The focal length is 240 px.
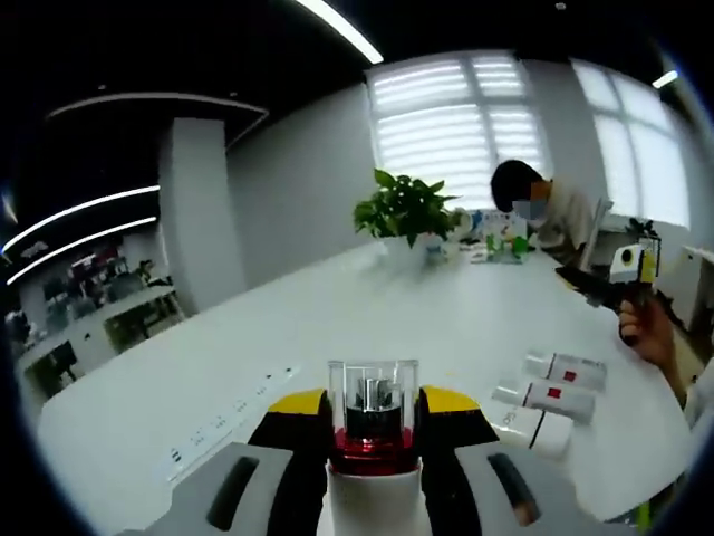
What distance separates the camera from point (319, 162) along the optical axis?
241.9 cm

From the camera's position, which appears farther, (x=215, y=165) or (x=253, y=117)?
(x=253, y=117)

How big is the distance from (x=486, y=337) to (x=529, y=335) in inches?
3.03

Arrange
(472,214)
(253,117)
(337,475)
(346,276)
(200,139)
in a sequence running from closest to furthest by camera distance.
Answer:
(337,475)
(346,276)
(472,214)
(200,139)
(253,117)

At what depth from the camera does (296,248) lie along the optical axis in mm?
2862

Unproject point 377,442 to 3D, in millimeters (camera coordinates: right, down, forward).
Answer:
(3, 64, 79)

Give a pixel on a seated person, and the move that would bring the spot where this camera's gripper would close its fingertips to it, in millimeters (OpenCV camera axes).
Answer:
(547,212), offset (802, -363, 682)

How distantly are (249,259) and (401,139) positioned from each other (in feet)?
8.839

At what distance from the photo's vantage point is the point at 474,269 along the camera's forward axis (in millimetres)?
732

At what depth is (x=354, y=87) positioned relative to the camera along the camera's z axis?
200.2 centimetres

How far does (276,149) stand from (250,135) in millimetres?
730

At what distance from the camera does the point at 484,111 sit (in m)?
1.621

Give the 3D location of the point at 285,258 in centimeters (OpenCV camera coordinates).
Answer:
(-111.1, -31.7, 298.4)

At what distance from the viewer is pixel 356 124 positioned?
2.135 metres

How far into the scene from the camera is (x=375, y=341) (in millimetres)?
401

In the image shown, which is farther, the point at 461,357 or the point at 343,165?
the point at 343,165

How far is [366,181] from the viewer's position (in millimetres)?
2281

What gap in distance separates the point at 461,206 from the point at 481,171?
1.315ft
